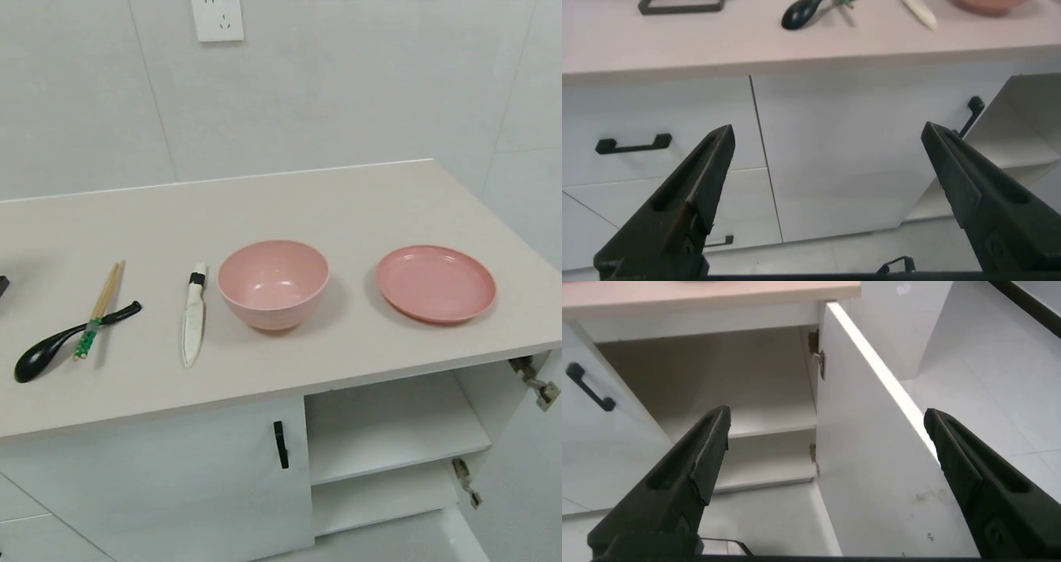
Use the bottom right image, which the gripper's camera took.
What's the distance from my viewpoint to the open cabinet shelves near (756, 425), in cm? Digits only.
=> 66.0
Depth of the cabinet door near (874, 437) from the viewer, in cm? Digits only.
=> 33.2
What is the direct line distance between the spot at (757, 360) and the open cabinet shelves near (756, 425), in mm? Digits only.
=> 245
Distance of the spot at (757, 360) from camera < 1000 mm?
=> Yes
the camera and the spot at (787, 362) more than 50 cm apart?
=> Yes
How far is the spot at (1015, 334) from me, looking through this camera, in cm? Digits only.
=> 157.4
